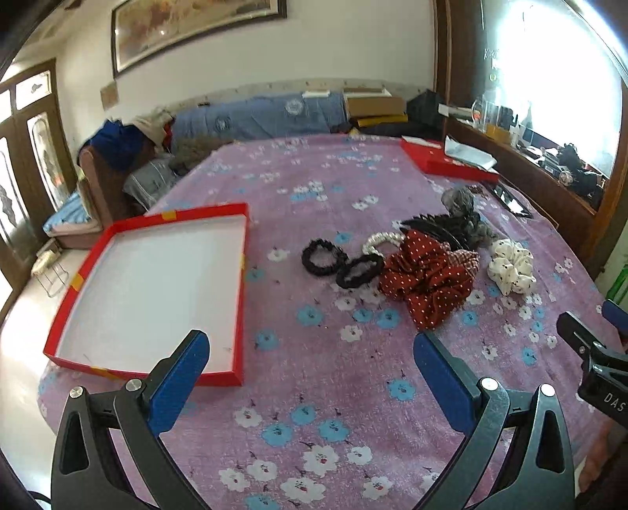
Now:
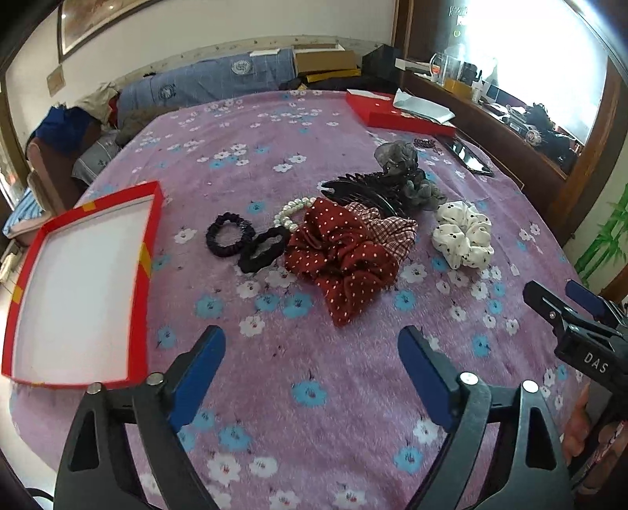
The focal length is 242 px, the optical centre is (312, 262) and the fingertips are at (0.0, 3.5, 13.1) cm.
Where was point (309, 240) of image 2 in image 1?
[402, 264]
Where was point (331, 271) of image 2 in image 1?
[418, 289]
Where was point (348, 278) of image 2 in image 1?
[436, 293]
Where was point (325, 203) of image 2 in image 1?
[418, 234]
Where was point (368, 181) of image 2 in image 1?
[437, 221]
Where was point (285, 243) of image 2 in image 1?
[381, 266]
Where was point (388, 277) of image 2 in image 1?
[466, 292]
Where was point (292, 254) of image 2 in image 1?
[387, 275]
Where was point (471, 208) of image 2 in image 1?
[517, 244]
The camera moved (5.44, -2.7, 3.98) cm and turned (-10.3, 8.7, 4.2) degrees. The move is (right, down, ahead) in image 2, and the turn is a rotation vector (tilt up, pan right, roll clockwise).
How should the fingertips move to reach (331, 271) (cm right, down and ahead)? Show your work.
In image 1: (418, 289)
Lens distortion: too large to triangulate
Depth by eye ≈ 18.8 cm
Right of the camera = (x - centre x) × depth / focal length = (331 - 312) × 18.8 / 242 = 1.5 cm
Down from the camera = (y - centre y) × depth / focal length = (271 - 262) × 18.8 / 242 = 0.7 cm
Offset = (right, down, depth) - fingertips = (1.5, 0.7, 18.8) - (0.0, 3.5, 13.1) = (1.5, -2.8, 5.7) cm
Is that point where the fingertips would close? no
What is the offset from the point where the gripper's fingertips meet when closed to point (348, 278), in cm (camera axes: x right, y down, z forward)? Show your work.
In image 1: (436, 293)
Lens distortion: too large to triangulate
Depth by eye ≈ 16.8 cm
Right of the camera = (x - centre x) × depth / focal length = (348 - 312) × 16.8 / 242 = 2.5 cm
Down from the camera = (y - centre y) × depth / focal length = (278 - 262) × 16.8 / 242 = 1.1 cm
Offset = (right, down, depth) - fingertips = (2.5, 1.1, 16.8) - (0.0, 3.5, 13.1) = (2.5, -2.4, 3.7) cm
Is that point where the fingertips would close? no
